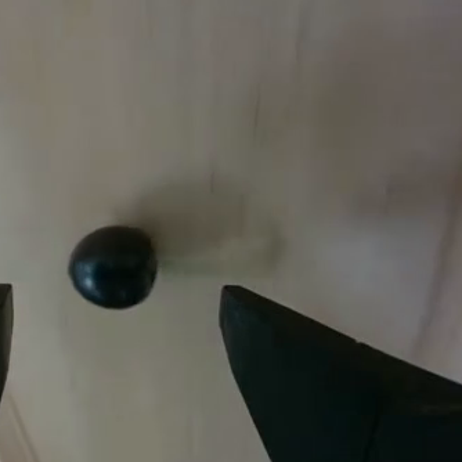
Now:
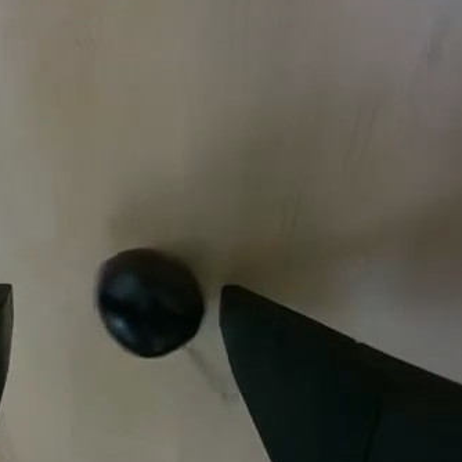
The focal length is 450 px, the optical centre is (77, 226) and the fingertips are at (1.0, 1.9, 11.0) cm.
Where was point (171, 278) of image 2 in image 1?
[130, 243]
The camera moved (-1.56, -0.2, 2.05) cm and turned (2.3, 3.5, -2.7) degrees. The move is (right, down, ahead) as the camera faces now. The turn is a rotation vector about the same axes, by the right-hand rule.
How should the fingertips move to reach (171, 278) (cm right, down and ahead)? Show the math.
Match in image 1: (130, 243)
Lens distortion: small
Corrected for the turn = (130, 243) rotated by (-2.3, -3.5, 2.7) degrees = (101, 263)
Shift in x = 101 - 171 = -70 px
Pixels from centre = 101 - 77 = 24 px
Depth = (focal length * move right - pixels from centre * move ahead) / shift = (450 * (-1.56) - 24 * 2.05) / (-70) = (-702 - 49.2) / (-70) = -751.2 / (-70) = 10.7 cm
Right of the camera = (x - centre x) * depth / focal length = (171 - 77) * 10.7 / 450 = 2.2 cm
Down from the camera = (y - centre y) * depth / focal length = (278 - 226) * 10.7 / 450 = 1.2 cm
Offset = (right, down, depth) - fingertips = (2.2, 1.2, 10.7) - (1.0, 1.9, 11.0) = (1.2, -0.7, -0.3) cm
Is that point where the fingertips would close? yes
